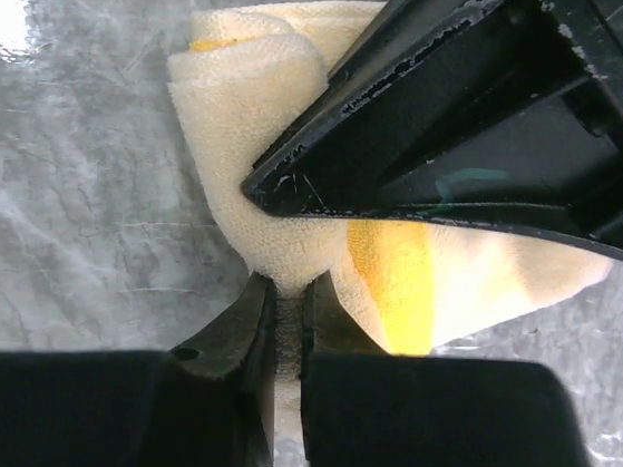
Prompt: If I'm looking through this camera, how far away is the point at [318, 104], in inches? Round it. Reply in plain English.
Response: The distance from the camera to the point at [318, 104] comes out to 5 inches.

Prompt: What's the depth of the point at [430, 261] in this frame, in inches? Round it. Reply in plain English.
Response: From where the picture was taken, the point at [430, 261] is about 6 inches away.

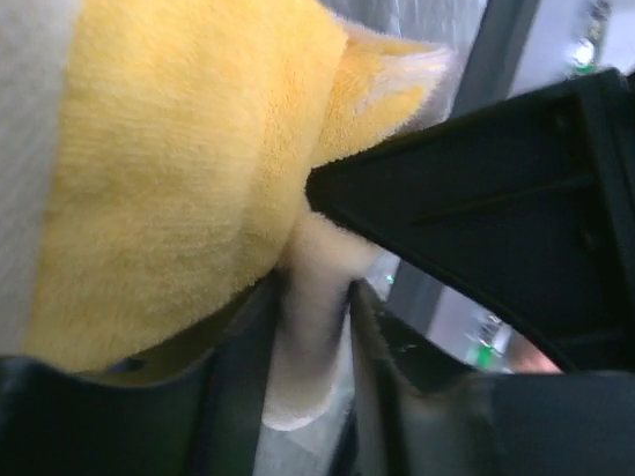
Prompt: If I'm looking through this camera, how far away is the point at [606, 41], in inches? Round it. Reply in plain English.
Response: The distance from the camera to the point at [606, 41] comes out to 30 inches.

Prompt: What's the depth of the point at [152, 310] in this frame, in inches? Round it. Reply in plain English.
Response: From where the picture was taken, the point at [152, 310] is about 4 inches away.

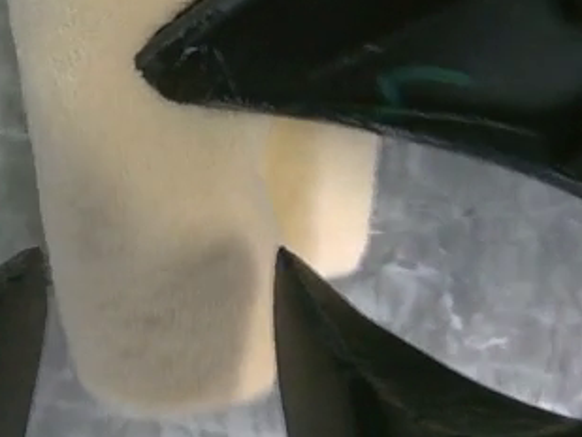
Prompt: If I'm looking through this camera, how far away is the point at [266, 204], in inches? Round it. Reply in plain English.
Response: The distance from the camera to the point at [266, 204] comes out to 7 inches.

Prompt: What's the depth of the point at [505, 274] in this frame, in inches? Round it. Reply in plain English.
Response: From where the picture was taken, the point at [505, 274] is about 11 inches away.

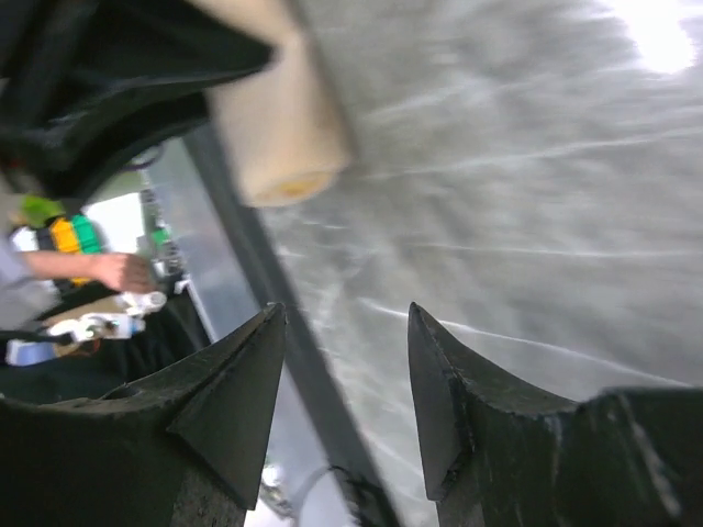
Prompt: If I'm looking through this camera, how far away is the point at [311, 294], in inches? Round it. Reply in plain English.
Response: The distance from the camera to the point at [311, 294] comes out to 14 inches.

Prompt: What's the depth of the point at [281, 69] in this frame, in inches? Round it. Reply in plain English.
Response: From where the picture was taken, the point at [281, 69] is about 8 inches away.

